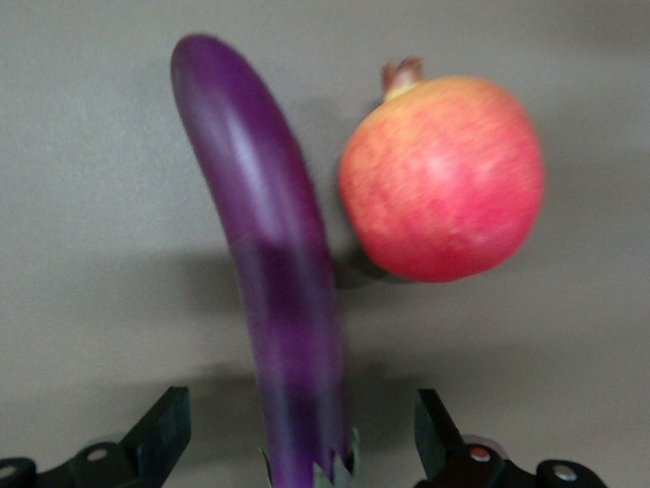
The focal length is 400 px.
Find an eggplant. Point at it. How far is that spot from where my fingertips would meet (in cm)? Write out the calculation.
Where the fingertips would meet: at (303, 397), depth ~ 16.4 cm
Eggplant: at (275, 254), depth ~ 15.0 cm
Forward = object depth - fingertip depth = 15.0 - 16.4 = -1.4 cm
Right of the fingertips ~ -1.0 cm
Down from the fingertips ~ -6.0 cm
Distance = sqrt(forward**2 + right**2 + down**2) = sqrt((-1.4)**2 + (-1.0)**2 + (-6.0)**2) = 6.2 cm
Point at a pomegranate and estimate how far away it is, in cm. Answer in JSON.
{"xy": [443, 177], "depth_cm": 13.4}
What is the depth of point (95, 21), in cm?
16.4
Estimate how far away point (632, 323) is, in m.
0.234
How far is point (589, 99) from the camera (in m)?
0.213
